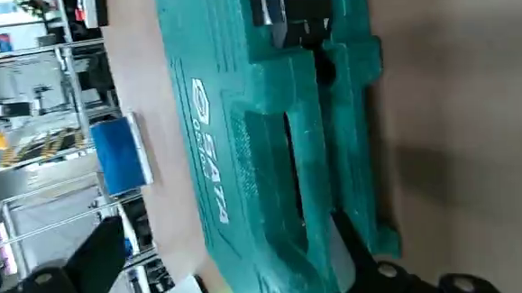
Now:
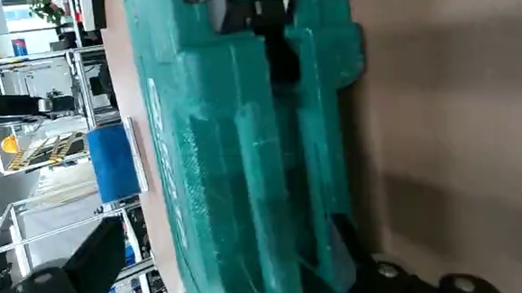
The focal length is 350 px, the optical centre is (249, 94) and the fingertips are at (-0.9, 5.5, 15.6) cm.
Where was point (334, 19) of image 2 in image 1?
[359, 33]
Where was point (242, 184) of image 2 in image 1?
[289, 164]
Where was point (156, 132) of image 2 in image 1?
[194, 125]
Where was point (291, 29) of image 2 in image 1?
[328, 42]
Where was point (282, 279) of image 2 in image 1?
[323, 233]
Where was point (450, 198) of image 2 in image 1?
[452, 161]
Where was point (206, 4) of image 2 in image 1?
[270, 26]
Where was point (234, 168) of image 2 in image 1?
[279, 152]
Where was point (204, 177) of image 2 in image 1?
[254, 160]
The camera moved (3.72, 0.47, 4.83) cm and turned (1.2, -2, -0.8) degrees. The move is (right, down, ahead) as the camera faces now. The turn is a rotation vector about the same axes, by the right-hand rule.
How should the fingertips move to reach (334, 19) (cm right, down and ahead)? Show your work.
Match in image 1: (359, 33)
Lens distortion: small
Corrected for the turn = (359, 33) rotated by (-1.2, 2, 0.8) degrees = (373, 41)
Shift in x = 373 − 334 = 39 px
Pixels from centre = 373 − 249 = 124 px
Depth = (focal length × move right − pixels from centre × move ahead) ÷ shift = (350 × 3.72 − 124 × 4.83) ÷ 39 = (1302 − 598.92) ÷ 39 = 703.08 ÷ 39 = 18.0 cm
Right of the camera = (x − centre x) × depth ÷ focal length = (334 − 249) × 18.0 ÷ 350 = 4.4 cm
Down from the camera = (y − centre y) × depth ÷ focal length = (19 − 94) × 18.0 ÷ 350 = -3.9 cm
Offset = (right, down, depth) − fingertips = (4.4, -3.9, 18.0) − (-0.9, 5.5, 15.6) = (5.3, -9.4, 2.4) cm
Would the fingertips close on that exact spot? no
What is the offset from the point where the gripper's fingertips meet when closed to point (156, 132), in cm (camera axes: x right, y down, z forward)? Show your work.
Match in image 1: (194, 125)
Lens distortion: small
Corrected for the turn = (194, 125) rotated by (-1.2, 2, 0.8) degrees = (206, 132)
Shift in x = 206 − 156 = 50 px
Pixels from centre = 206 − 249 = -43 px
Depth = (focal length × move right − pixels from centre × move ahead) ÷ shift = (350 × 3.72 − (-43) × 4.83) ÷ 50 = (1302 − (-207.69)) ÷ 50 = 1509.69 ÷ 50 = 30.2 cm
Right of the camera = (x − centre x) × depth ÷ focal length = (156 − 249) × 30.2 ÷ 350 = -8.0 cm
Down from the camera = (y − centre y) × depth ÷ focal length = (132 − 94) × 30.2 ÷ 350 = 3.3 cm
Offset = (right, down, depth) − fingertips = (-8.0, 3.3, 30.2) − (-0.9, 5.5, 15.6) = (-7.1, -2.2, 14.6) cm
Would the fingertips close on that exact spot? no
